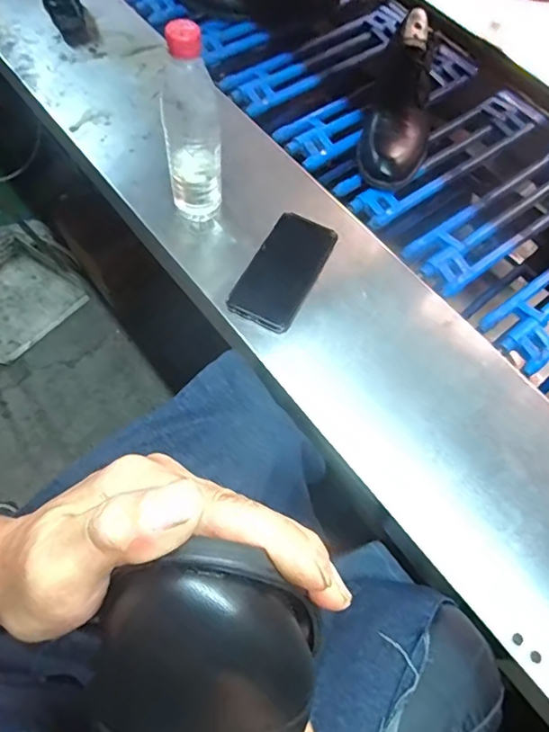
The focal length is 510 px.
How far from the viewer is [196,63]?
50.3cm

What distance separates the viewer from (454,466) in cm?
54.7

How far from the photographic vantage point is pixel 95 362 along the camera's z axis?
1.446 m

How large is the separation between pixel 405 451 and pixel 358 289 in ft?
0.691

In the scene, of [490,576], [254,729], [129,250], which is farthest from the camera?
[129,250]

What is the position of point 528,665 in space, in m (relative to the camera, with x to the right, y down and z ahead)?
(0.232, 0.272, 0.464)

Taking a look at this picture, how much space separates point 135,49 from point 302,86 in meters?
0.286

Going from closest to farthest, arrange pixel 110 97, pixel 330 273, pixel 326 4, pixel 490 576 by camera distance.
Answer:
1. pixel 490 576
2. pixel 330 273
3. pixel 110 97
4. pixel 326 4

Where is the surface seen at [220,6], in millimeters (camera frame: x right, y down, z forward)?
(-105, -692, 982)

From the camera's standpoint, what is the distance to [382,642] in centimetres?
44.1

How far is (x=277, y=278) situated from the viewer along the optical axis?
63.2 centimetres

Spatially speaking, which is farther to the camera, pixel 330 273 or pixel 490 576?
pixel 330 273

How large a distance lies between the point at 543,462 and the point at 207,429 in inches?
14.12

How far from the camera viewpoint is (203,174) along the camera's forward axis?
614mm

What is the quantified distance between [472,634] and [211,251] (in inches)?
21.56

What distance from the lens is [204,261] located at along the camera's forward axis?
0.709 m

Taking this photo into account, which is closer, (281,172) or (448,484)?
(448,484)

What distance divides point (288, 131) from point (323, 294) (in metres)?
0.350

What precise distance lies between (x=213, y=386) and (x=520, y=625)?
37.2 centimetres

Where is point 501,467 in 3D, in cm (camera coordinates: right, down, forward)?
(24.3, 10.8, 54.5)

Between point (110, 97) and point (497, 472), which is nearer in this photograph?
point (497, 472)

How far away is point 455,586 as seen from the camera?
500mm

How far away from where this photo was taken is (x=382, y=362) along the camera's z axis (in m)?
0.598
